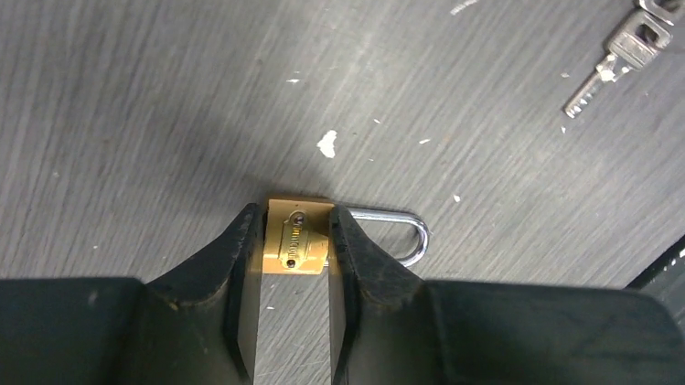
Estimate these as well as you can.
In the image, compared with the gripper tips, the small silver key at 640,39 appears higher.
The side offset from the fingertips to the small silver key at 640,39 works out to 4.9 inches right.
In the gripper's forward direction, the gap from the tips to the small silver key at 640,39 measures 1.7 inches.
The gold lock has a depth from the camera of 5.9 inches.
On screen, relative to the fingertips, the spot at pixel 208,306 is lower.
